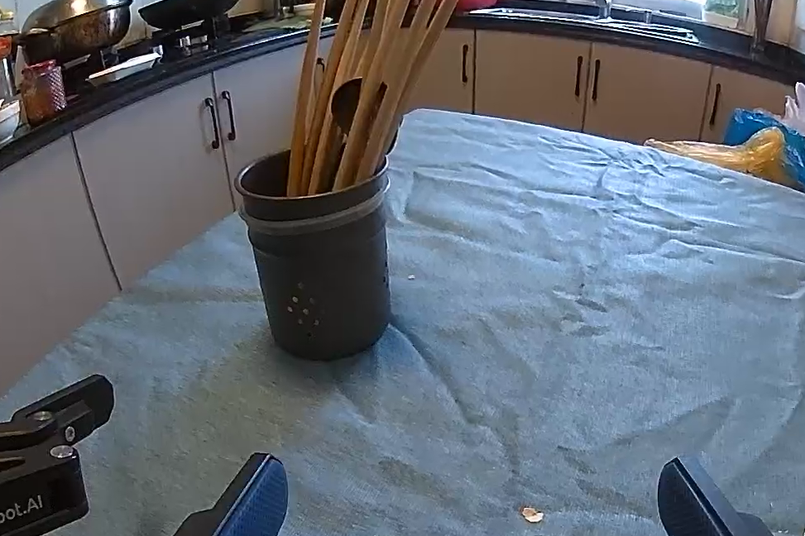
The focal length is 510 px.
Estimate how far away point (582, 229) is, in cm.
41.0
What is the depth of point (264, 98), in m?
1.152
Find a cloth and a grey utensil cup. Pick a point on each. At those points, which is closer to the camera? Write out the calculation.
Cloth: pixel (603, 309), depth: about 32.4 cm
Grey utensil cup: pixel (318, 250), depth: about 23.3 cm
Compare the depths: 23.3 < 32.4
Closer: grey utensil cup
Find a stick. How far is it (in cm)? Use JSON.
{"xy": [304, 119], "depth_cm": 26.2}
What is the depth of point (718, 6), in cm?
151.2
